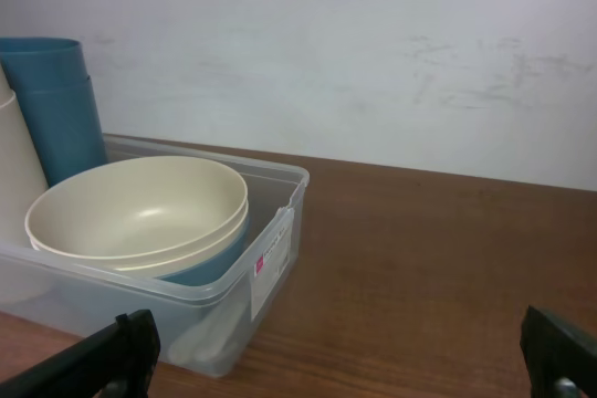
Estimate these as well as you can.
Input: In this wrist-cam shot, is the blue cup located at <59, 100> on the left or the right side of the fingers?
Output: From what I can see, left.
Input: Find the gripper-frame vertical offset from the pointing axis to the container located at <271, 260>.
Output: It's 9.1 centimetres down in the gripper's frame.
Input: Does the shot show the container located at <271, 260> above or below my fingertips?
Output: The container located at <271, 260> appears above the fingertips in the shot.
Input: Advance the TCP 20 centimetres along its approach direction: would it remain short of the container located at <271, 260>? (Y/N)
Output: N
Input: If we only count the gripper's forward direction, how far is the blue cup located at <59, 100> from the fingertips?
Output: Around 24.7 centimetres to go.
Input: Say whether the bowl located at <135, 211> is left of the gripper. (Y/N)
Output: Y
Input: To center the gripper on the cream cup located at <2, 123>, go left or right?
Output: Left, I think.
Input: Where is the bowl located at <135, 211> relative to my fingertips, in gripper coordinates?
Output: It's 20.7 centimetres left, 9.8 centimetres down and 26.2 centimetres forward.
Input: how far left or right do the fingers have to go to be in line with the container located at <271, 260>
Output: Best guess: 4.8 centimetres left.
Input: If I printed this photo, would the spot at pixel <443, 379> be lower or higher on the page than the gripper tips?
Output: In the photo, the spot at pixel <443, 379> appears lower than the gripper tips.
